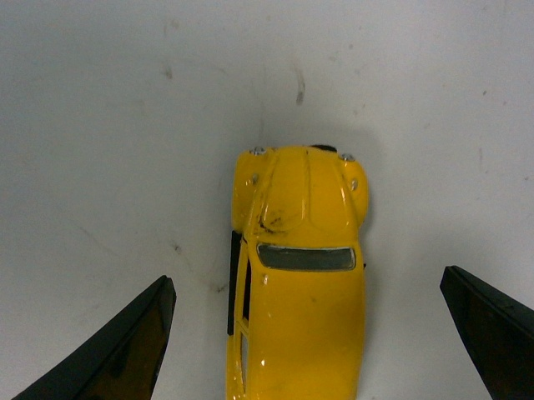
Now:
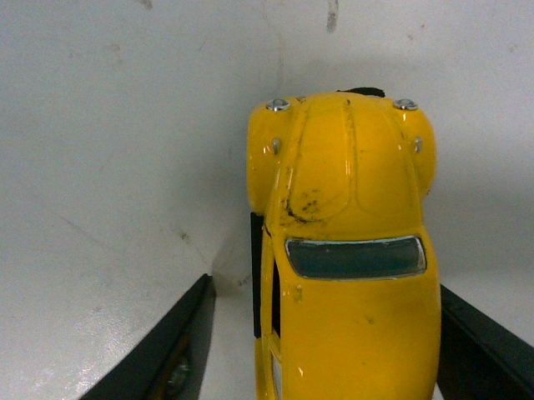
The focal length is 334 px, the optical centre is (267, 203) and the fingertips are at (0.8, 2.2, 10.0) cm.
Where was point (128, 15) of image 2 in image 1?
[153, 82]
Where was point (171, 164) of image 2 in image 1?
[173, 191]
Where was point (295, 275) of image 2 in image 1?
[263, 267]
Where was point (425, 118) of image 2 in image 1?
[360, 167]
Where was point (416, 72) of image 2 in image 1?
[360, 136]
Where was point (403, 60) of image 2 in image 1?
[350, 128]
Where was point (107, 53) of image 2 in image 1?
[134, 106]
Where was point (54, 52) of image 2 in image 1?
[95, 102]
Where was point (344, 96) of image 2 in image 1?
[305, 148]
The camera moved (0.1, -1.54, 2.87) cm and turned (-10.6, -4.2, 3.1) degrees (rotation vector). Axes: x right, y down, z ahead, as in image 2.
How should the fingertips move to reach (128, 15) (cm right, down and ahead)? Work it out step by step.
Match in image 1: (153, 82)
Lens distortion: small
With the camera's turn undone = (153, 82) rotated by (10.6, 4.2, -3.1) degrees = (163, 17)
Disparity in x = 163 - 128 = 35 px
Pixels from centre = 163 - 267 = -104 px
Depth = (focal length · move right - pixels from centre · move ahead) / disparity = (334 · 0.1 - (-104) · 2.87) / 35 = (33.4 - (-298.48)) / 35 = 331.88 / 35 = 9.5 cm
Right of the camera = (x - centre x) · depth / focal length = (128 - 267) · 9.5 / 334 = -4.0 cm
Down from the camera = (y - centre y) · depth / focal length = (15 - 203) · 9.5 / 334 = -5.3 cm
From the fingertips = (right, down, depth) - fingertips = (-4.0, -5.3, 9.5) - (0.8, 2.2, 10.0) = (-4.8, -7.5, -0.5) cm
Would the fingertips close on that exact spot? no
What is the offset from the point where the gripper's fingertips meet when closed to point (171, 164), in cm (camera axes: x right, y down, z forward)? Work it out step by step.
Match in image 1: (173, 191)
Lens distortion: small
With the camera's turn undone = (173, 191) rotated by (10.6, 4.2, -3.1) degrees = (195, 133)
Disparity in y = 133 - 164 = -31 px
Pixels from centre = 133 - 203 = -70 px
Depth = (focal length · move down - pixels from centre · move ahead) / disparity = (334 · (-1.54) - (-70) · 2.87) / (-31) = (-514.36 - (-200.9)) / (-31) = -313.46 / (-31) = 10.1 cm
Right of the camera = (x - centre x) · depth / focal length = (171 - 267) · 10.1 / 334 = -2.9 cm
Down from the camera = (y - centre y) · depth / focal length = (164 - 203) · 10.1 / 334 = -1.2 cm
From the fingertips = (right, down, depth) - fingertips = (-2.9, -1.2, 10.1) - (0.8, 2.2, 10.0) = (-3.7, -3.4, 0.1) cm
Would the fingertips close on that exact spot? no
